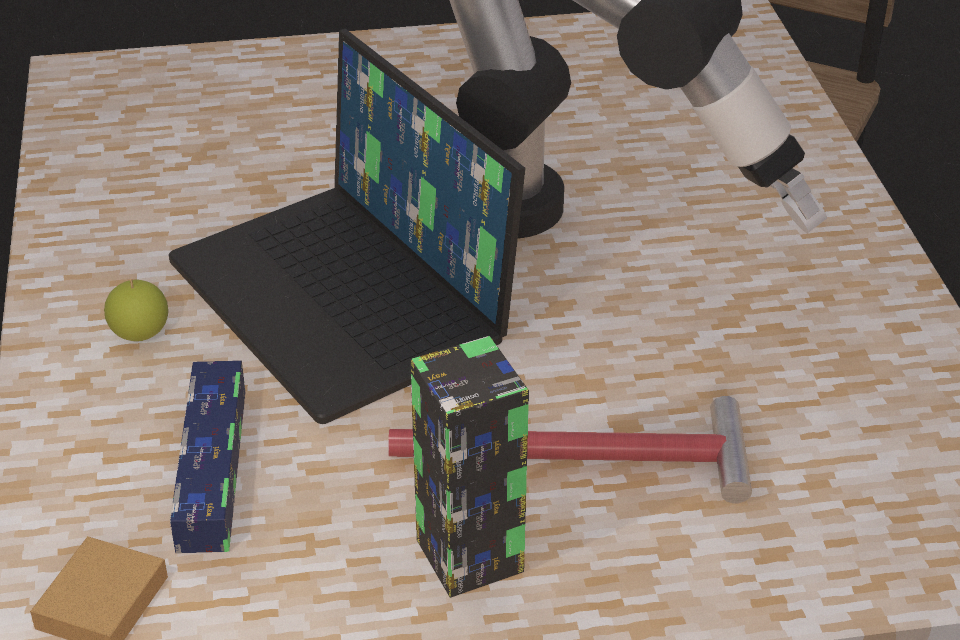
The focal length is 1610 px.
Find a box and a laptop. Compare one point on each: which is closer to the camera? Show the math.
Box: pixel (470, 464), depth ≈ 123.4 cm
Laptop: pixel (372, 248), depth ≈ 167.0 cm
Depths: 123.4 < 167.0
Closer to the camera: box
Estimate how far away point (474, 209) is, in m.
1.531
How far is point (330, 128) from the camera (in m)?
1.868
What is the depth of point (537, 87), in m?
1.612
